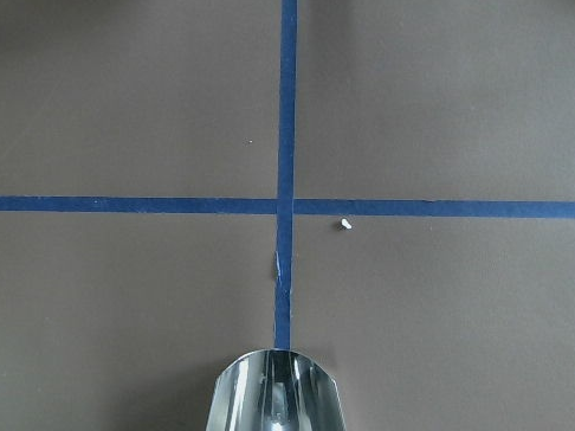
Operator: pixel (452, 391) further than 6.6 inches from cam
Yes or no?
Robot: yes
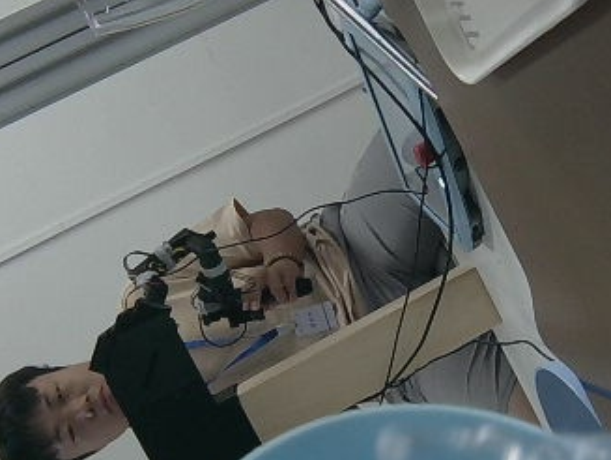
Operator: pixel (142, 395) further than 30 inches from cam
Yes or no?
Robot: yes
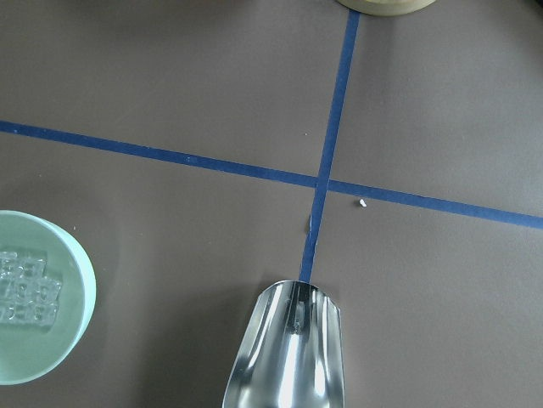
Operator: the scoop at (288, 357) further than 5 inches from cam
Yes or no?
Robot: yes
